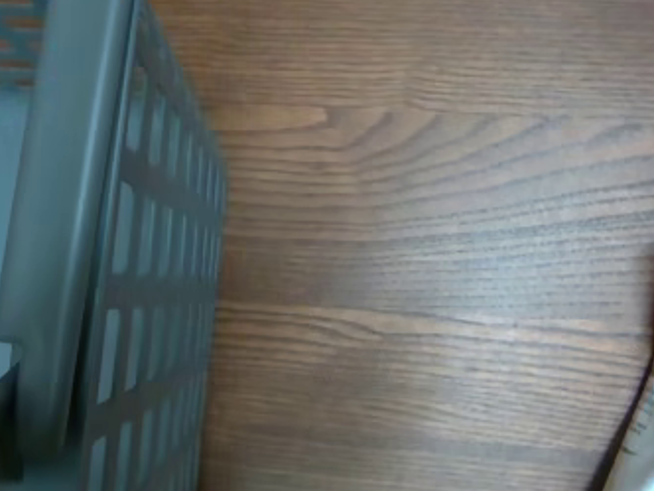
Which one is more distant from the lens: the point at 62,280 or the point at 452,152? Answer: The point at 452,152
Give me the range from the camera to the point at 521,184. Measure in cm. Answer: About 37.9 centimetres
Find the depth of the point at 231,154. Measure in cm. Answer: About 39.4 centimetres
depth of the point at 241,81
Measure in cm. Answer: About 39.8 centimetres
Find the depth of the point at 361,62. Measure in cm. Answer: About 39.3 centimetres
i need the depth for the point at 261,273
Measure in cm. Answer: About 38.6 centimetres
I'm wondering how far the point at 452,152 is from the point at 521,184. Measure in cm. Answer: About 4.4 centimetres
